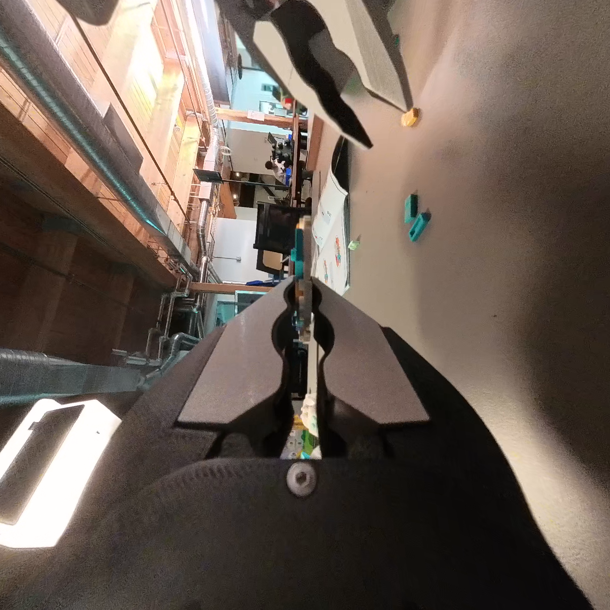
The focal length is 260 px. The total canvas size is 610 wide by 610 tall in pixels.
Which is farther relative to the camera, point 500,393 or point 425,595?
point 500,393

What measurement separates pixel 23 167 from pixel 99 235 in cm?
110.2

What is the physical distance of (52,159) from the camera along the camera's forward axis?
232.1 cm

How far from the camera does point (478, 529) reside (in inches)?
1.73

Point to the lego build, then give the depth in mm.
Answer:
(306, 240), 107 mm

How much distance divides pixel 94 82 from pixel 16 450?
4734 mm

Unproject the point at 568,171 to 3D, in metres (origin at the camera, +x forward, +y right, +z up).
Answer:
(0.074, 0.077, 0.039)

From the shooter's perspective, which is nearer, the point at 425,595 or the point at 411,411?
the point at 425,595

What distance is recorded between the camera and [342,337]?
0.299ft

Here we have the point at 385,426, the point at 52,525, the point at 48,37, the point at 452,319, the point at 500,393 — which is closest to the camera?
the point at 385,426

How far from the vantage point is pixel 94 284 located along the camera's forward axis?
3697mm

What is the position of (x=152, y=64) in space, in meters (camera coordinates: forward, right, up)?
(4.784, -2.853, 4.492)

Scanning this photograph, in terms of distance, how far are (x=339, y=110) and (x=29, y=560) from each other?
453.9 cm

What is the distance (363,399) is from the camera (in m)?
0.070

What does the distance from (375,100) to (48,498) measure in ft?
2.406

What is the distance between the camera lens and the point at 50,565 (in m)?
0.042

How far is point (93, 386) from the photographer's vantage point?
2.957 meters

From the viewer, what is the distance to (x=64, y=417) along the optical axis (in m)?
0.475
